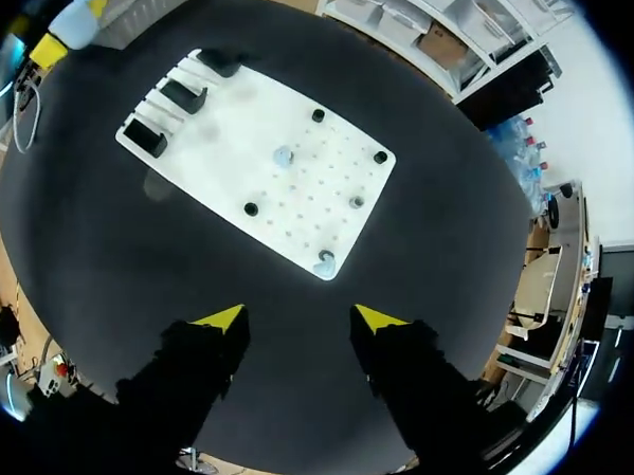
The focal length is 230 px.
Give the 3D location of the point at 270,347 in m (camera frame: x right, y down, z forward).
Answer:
(-0.046, 0.111, 0.203)

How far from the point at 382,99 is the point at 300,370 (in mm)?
338

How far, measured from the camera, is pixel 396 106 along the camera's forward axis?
246 millimetres

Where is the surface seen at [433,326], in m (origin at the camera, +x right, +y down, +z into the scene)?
(0.153, 0.117, 0.249)

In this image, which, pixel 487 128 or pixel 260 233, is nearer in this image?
pixel 260 233

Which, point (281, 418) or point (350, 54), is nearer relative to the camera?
point (281, 418)

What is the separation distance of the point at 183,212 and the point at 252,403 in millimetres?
222

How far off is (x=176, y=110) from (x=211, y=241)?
0.15m

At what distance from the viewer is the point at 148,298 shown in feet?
0.57

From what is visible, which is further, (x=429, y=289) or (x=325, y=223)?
(x=429, y=289)

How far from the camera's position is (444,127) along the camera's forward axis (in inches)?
10.42

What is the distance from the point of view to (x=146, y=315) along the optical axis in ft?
0.57

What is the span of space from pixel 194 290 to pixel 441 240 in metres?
0.29

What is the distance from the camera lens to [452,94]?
1113 mm

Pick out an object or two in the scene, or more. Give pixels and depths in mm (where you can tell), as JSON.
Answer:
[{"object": "case", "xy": [76, 23]}, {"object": "corner earbud", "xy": [325, 260], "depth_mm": 201}, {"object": "board", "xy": [221, 129], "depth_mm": 191}, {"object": "stands", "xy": [182, 95], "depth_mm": 162}]

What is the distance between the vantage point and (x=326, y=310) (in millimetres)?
216

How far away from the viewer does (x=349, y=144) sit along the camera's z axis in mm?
222

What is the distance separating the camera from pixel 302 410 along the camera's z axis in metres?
0.21
